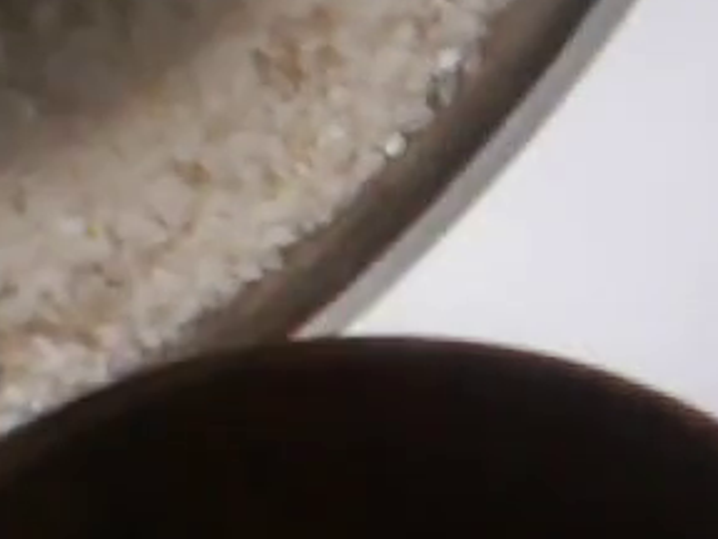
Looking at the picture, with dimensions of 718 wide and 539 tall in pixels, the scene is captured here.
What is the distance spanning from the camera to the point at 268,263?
157mm

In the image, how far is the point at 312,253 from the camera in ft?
0.53

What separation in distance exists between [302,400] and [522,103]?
66 millimetres

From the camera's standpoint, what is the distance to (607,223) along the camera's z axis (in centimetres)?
26.0

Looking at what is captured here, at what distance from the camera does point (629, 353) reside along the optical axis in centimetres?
31.5

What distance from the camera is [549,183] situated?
0.23 metres

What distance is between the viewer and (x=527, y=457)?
11.2 centimetres

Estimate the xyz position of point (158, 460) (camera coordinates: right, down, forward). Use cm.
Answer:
(-1.8, 1.7, 10.7)

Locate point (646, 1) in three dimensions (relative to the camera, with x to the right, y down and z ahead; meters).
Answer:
(0.049, -0.045, 0.212)

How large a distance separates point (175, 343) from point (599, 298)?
149mm

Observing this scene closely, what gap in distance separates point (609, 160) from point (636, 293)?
0.195 feet

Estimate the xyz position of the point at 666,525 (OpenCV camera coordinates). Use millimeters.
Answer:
(27, 22, 106)

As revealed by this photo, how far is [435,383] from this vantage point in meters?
0.11

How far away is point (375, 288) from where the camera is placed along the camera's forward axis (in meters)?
0.17

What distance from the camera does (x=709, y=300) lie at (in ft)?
1.05
